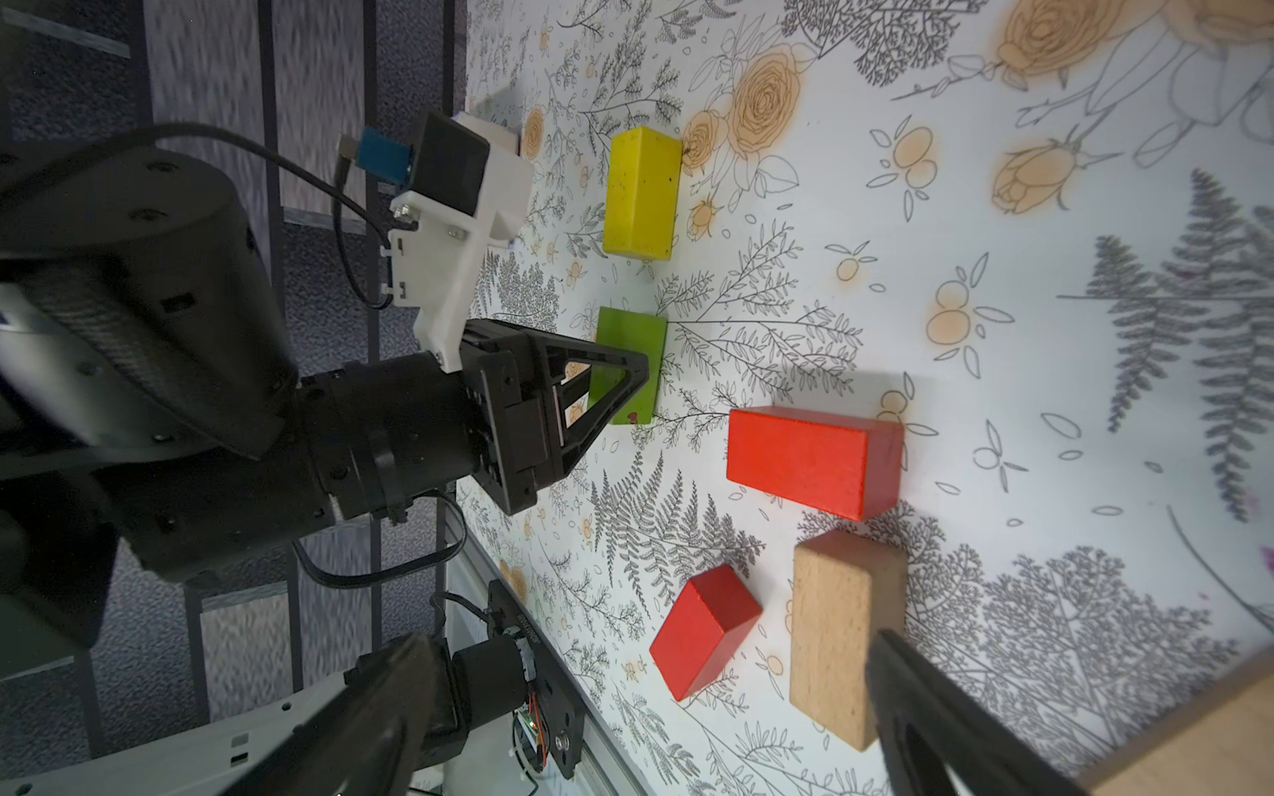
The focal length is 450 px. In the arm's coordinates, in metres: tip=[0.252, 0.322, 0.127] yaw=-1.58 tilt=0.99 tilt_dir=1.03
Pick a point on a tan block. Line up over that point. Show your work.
Tan block: pixel (851, 573)
Spot straight below the gripper: (867, 555)
Error right in the picture ≈ -0.002 m
Error up in the picture ≈ -0.005 m
Picture right, in the arm's axes = (cos(yaw), sin(yaw)) = (cos(-1.58), sin(-1.58)) = (-0.009, -1.000)
Picture up, in the arm's axes = (-sin(yaw), cos(yaw)) = (1.000, -0.009)
Move = error right × picture right + error up × picture up = -0.002 × (-0.009, -1.000) + (-0.005) × (1.000, -0.009) = (-0.005, 0.002) m
New position = tip + move = (0.252, 0.322) + (-0.005, 0.002) = (0.247, 0.324) m
Length of the move = √((-0.005)² + 0.002²) = 0.005 m
Lined up before moving (within 0.02 m)? 0.005 < 0.02, so yes
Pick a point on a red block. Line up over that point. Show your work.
Red block: pixel (825, 460)
Spot straight below the gripper: (867, 555)
Error right in the picture ≈ -0.011 m
Error up in the picture ≈ 0.030 m
Picture right, in the arm's axes = (cos(yaw), sin(yaw)) = (cos(-1.58), sin(-1.58)) = (-0.009, -1.000)
Picture up, in the arm's axes = (-sin(yaw), cos(yaw)) = (1.000, -0.009)
Move = error right × picture right + error up × picture up = -0.011 × (-0.009, -1.000) + 0.030 × (1.000, -0.009) = (0.030, 0.011) m
New position = tip + move = (0.252, 0.322) + (0.030, 0.011) = (0.282, 0.333) m
Length of the move = √(0.030² + 0.011²) = 0.032 m
Lined up before moving (within 0.02 m)? 0.032 ≥ 0.02, so no
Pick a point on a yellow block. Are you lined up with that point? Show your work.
Yellow block: pixel (643, 184)
Spot straight below the gripper: (867, 555)
Error right in the picture ≈ -0.117 m
Error up in the picture ≈ 0.155 m
Picture right, in the arm's axes = (cos(yaw), sin(yaw)) = (cos(-1.58), sin(-1.58)) = (-0.009, -1.000)
Picture up, in the arm's axes = (-sin(yaw), cos(yaw)) = (1.000, -0.009)
Move = error right × picture right + error up × picture up = -0.117 × (-0.009, -1.000) + 0.155 × (1.000, -0.009) = (0.156, 0.116) m
New position = tip + move = (0.252, 0.322) + (0.156, 0.116) = (0.408, 0.438) m
Length of the move = √(0.156² + 0.116²) = 0.194 m
Lined up (within 0.02 m)? 0.194 ≥ 0.02, so no
